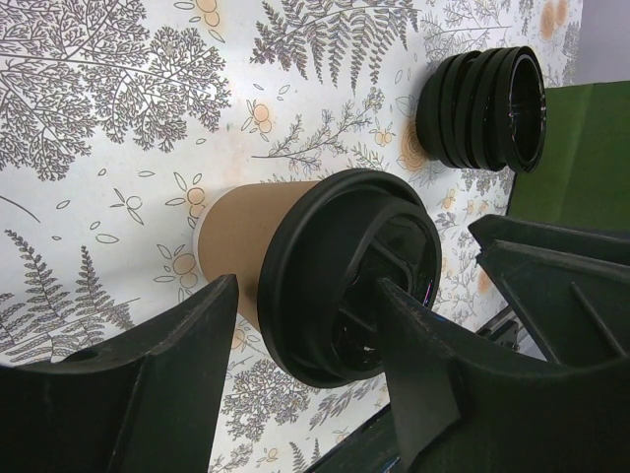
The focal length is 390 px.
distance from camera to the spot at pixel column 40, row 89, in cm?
15.3 cm
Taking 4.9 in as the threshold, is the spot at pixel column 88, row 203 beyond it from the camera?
Yes
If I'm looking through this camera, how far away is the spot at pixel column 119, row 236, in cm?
18.3 cm
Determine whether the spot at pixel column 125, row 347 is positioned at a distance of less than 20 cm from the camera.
Yes
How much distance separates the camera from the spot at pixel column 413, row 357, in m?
0.093 m
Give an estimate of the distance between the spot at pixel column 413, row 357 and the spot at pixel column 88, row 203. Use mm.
153 mm
